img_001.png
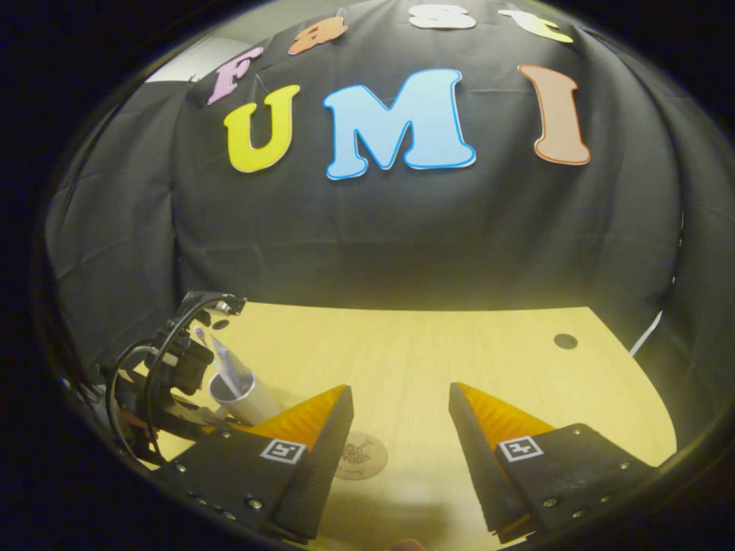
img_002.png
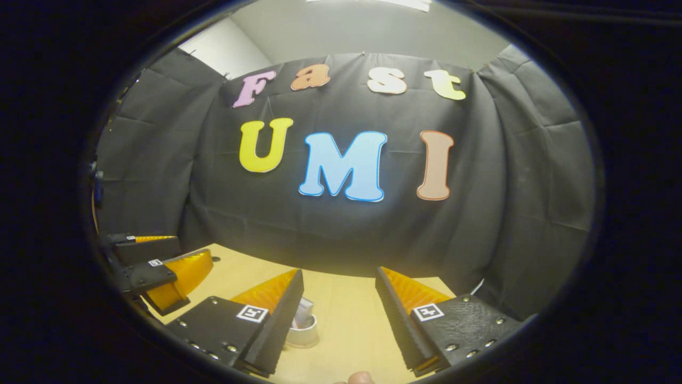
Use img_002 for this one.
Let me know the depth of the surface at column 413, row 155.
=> ~608 mm
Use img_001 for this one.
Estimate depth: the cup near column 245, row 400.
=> ~251 mm
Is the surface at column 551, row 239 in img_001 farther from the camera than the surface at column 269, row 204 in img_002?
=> no
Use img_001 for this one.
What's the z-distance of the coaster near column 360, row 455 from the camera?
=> ~252 mm
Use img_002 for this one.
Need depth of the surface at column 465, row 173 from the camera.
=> ~571 mm
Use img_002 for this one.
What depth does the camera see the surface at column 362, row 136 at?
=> ~671 mm
